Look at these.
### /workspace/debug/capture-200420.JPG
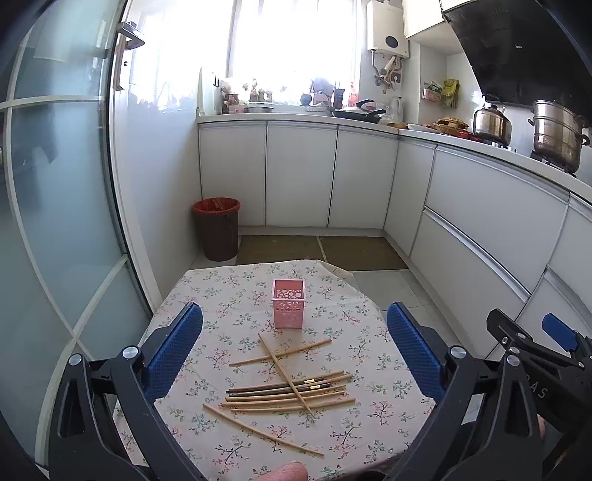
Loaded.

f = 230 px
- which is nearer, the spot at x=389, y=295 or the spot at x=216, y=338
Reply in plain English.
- Looking at the spot at x=389, y=295 and the spot at x=216, y=338, the camera sits closer to the spot at x=216, y=338.
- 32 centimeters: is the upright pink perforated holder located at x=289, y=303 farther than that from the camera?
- yes
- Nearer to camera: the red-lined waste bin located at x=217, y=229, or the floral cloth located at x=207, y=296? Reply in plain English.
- Between the floral cloth located at x=207, y=296 and the red-lined waste bin located at x=217, y=229, the nearer to the camera turns out to be the floral cloth.
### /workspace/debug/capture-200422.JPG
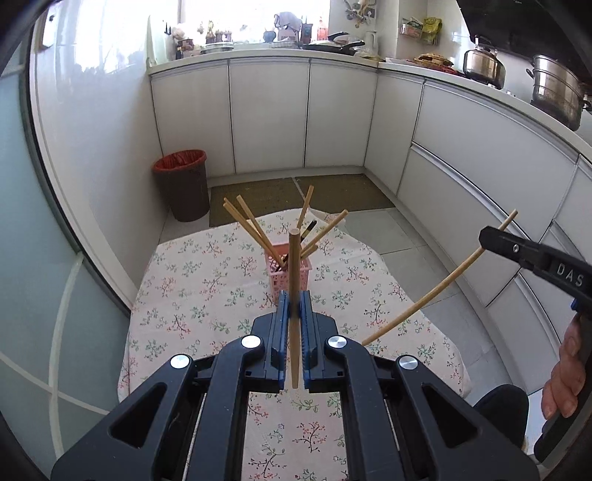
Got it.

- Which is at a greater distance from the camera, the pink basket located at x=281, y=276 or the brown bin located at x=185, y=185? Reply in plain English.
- In terms of distance to the camera, between the pink basket located at x=281, y=276 and the brown bin located at x=185, y=185 the larger belongs to the brown bin.
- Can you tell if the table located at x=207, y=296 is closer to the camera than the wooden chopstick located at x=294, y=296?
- no
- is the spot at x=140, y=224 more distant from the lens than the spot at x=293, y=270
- yes
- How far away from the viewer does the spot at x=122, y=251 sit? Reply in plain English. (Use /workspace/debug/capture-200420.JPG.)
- Measured from the camera, the spot at x=122, y=251 is 42.5 centimeters away.
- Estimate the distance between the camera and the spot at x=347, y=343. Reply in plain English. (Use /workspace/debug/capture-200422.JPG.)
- The camera's distance to the spot at x=347, y=343 comes out to 7.2 centimeters.
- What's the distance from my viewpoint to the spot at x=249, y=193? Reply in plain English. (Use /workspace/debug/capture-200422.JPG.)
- The camera sees the spot at x=249, y=193 at a depth of 122.8 centimeters.
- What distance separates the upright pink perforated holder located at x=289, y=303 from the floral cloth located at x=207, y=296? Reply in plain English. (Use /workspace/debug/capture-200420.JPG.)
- The real-world distance between the upright pink perforated holder located at x=289, y=303 and the floral cloth located at x=207, y=296 is approximately 26.7 centimeters.
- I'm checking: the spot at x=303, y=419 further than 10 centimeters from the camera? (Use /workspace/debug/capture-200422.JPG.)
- yes
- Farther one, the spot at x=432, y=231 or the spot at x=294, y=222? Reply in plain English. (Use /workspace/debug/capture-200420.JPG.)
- Checking the spot at x=432, y=231 against the spot at x=294, y=222, the farther from the camera turns out to be the spot at x=294, y=222.
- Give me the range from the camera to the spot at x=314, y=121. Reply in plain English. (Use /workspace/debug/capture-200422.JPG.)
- The depth at the spot at x=314, y=121 is 112.0 centimeters.
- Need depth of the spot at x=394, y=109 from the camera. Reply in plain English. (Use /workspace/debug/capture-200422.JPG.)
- The spot at x=394, y=109 lies at roughly 95.1 centimeters from the camera.
